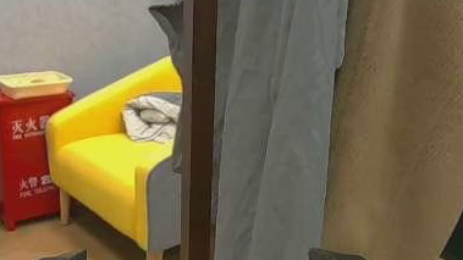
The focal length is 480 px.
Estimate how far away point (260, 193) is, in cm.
50.9
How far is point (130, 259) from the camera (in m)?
1.888
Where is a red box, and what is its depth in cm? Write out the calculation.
Location: (23, 189)
Opposite edges: (22, 220), (26, 100)
Apparent size = √((26 - 22)² + (220 - 100)²) = 120 px
True size ≈ 52.8 cm
Distance from the camera = focal length × true size / apparent size = 480 × 52.8 / 120 = 211.2 cm
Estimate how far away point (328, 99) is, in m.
0.446
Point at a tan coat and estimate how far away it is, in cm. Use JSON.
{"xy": [404, 147], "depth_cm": 49.5}
